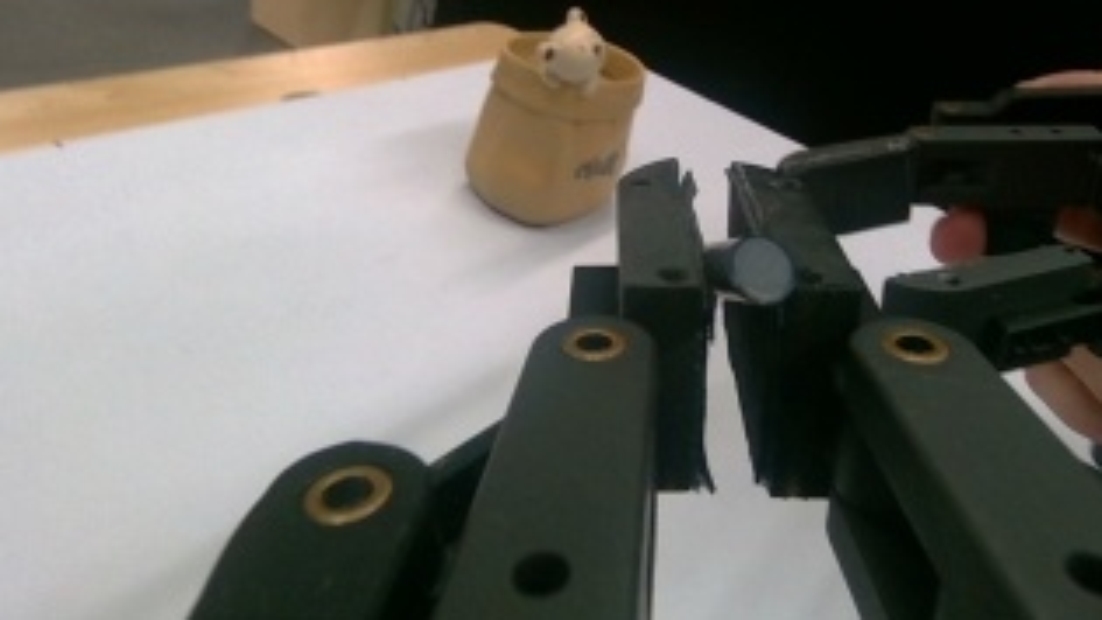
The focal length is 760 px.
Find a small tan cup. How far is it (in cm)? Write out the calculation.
Location: (551, 141)
Edges: (481, 113), (623, 148)
Span in pixels = √((623 - 481)² + (148 - 113)²) = 146 px
Real span ≈ 7.3 cm
Depth = focal length × real span / span in pixels = 760 × 7.3 / 146 = 38.0 cm
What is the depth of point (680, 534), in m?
0.248
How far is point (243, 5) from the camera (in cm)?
220.8
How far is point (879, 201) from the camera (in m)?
0.197
